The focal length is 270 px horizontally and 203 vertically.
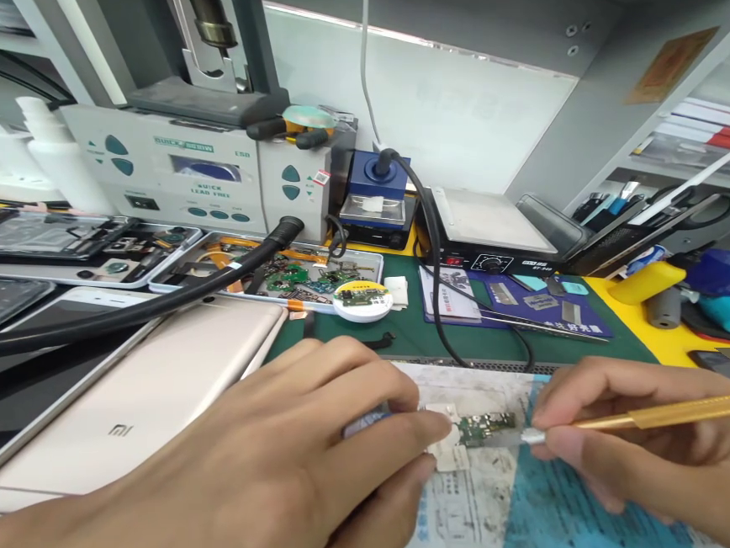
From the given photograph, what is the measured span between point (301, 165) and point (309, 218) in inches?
2.48

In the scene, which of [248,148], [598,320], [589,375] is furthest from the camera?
[598,320]

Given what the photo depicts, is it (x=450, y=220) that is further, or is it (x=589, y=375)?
(x=450, y=220)

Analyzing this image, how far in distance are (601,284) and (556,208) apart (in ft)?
0.480

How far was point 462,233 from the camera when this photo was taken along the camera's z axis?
0.282 metres

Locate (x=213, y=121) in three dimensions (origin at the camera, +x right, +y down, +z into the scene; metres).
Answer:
(-0.114, -0.154, 0.215)

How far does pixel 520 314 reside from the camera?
25.6 centimetres

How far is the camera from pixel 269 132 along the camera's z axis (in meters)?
0.208

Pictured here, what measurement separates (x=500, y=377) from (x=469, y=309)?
9.5 centimetres

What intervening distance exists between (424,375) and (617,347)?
218 mm

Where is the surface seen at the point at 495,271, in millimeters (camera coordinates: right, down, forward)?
(147, -3, 286)

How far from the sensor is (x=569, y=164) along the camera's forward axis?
0.318 m

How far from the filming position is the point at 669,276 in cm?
25.4

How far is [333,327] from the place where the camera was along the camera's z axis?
229 millimetres

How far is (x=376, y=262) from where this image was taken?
29.5cm

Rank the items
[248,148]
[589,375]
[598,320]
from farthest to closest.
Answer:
[598,320] > [248,148] > [589,375]

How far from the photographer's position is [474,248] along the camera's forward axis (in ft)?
0.911

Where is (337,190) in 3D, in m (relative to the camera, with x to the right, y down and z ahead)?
(-0.030, -0.127, 0.310)

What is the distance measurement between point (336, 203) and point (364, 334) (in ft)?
0.602

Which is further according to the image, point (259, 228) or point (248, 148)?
point (259, 228)

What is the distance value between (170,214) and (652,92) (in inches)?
19.25

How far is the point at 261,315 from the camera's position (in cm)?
21.5

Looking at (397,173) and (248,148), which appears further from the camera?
(397,173)
